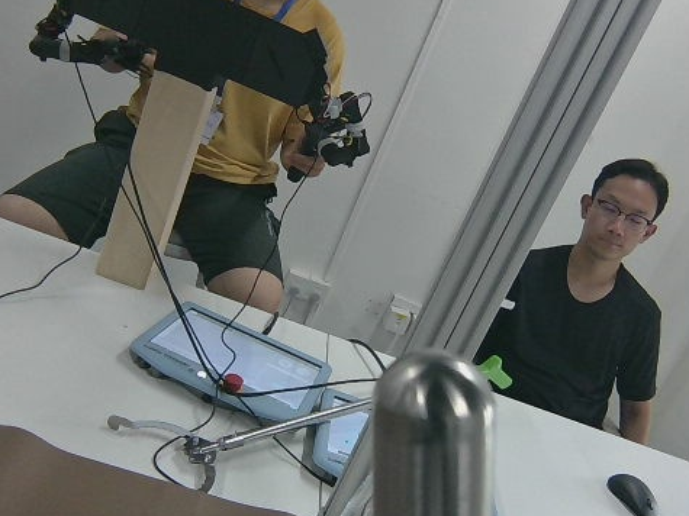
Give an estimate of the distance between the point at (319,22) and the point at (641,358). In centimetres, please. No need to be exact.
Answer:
122 cm
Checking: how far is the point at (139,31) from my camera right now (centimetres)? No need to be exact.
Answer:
115 cm
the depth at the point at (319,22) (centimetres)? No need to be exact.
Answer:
175 cm
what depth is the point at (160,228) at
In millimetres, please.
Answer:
1273 mm
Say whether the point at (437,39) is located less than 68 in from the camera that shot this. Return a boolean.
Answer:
false
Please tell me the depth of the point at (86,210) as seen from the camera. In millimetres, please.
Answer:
1484 mm
